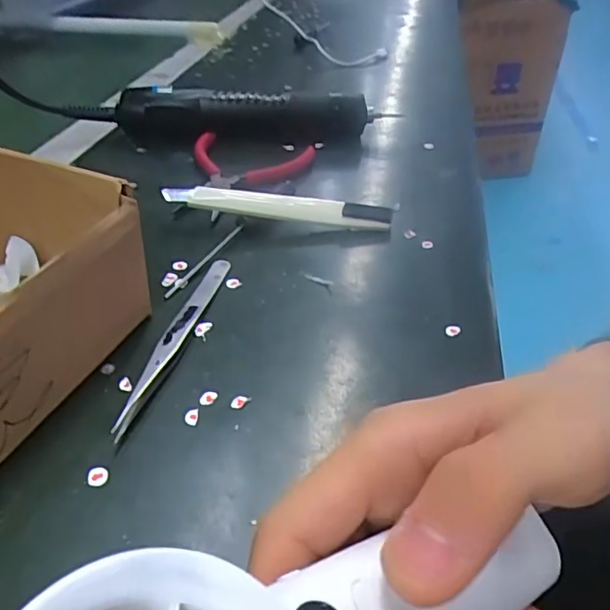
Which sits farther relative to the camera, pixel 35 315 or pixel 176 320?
pixel 176 320

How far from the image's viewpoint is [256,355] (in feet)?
0.865

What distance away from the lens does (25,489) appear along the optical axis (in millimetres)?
206

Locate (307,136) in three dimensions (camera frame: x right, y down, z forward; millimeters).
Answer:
(2, -136, 446)

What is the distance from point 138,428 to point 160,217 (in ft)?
0.547

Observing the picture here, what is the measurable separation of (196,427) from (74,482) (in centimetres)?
5.0

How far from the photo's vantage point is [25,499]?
0.667 feet

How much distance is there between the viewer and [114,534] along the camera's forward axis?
0.634 ft

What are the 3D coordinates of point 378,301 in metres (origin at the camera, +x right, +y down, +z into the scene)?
(0.039, -0.002, 0.298)

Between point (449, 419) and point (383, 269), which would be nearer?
point (449, 419)

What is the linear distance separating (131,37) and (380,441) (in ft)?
2.422

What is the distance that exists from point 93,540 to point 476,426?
0.442 ft

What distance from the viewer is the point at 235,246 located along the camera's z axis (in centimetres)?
32.7

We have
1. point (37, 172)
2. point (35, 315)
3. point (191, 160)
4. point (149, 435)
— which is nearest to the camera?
point (35, 315)

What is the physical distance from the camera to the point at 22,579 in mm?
179

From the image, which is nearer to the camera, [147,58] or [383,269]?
[383,269]

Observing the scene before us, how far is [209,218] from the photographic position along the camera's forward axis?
0.350m

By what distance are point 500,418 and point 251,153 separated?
35.2 cm

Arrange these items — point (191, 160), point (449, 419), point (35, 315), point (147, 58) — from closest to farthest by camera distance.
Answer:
point (449, 419) < point (35, 315) < point (191, 160) < point (147, 58)

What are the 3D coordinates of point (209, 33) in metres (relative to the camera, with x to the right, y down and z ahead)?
(-0.116, -0.329, 0.673)

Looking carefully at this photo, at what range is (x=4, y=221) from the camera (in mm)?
287

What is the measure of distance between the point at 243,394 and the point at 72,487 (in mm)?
76

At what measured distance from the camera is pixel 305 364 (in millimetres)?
260
